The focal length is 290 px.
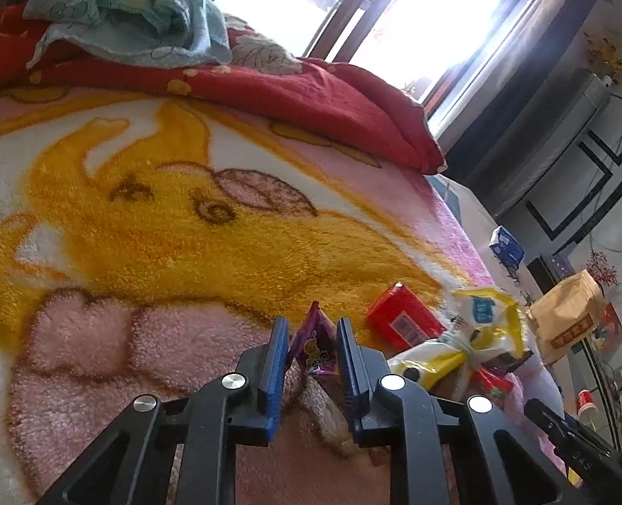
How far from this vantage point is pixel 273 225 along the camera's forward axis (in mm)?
194

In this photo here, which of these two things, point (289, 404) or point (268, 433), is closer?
point (268, 433)

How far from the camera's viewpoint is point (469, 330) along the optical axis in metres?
0.14

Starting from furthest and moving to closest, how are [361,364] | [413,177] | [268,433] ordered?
[413,177]
[361,364]
[268,433]

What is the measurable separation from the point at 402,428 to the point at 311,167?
25.1 cm

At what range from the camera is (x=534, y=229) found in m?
1.87

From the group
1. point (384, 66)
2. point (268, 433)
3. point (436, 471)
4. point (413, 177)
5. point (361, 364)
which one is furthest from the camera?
point (384, 66)

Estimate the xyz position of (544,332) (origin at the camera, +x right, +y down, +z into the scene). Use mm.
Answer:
(667, 227, 613)

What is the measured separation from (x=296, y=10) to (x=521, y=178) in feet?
6.11

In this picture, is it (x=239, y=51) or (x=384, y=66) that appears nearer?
(x=239, y=51)

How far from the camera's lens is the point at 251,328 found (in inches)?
5.42

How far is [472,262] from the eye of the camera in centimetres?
34.1

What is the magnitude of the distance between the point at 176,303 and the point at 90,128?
0.17 meters

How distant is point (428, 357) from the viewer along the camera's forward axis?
132 millimetres

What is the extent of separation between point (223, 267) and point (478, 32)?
2.09 metres

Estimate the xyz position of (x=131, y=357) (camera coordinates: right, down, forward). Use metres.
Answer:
(-0.074, 0.043, 0.099)

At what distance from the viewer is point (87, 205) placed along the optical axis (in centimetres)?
12.8

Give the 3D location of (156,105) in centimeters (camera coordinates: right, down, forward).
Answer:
(-14.5, -13.9, 22.1)

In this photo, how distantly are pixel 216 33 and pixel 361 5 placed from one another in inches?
48.43

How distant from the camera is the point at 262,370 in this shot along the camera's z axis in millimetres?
85

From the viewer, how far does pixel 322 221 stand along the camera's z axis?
225 mm

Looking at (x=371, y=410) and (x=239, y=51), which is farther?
(x=239, y=51)

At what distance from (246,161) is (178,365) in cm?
17.1
